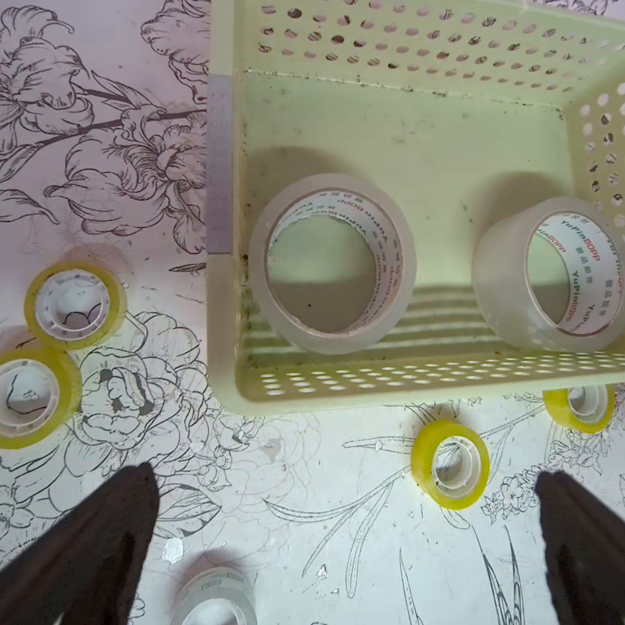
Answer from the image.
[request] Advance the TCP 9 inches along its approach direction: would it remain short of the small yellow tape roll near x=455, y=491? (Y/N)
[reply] N.
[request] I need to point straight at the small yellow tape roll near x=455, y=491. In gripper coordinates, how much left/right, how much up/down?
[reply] Right by 7.2 centimetres, down by 15.4 centimetres.
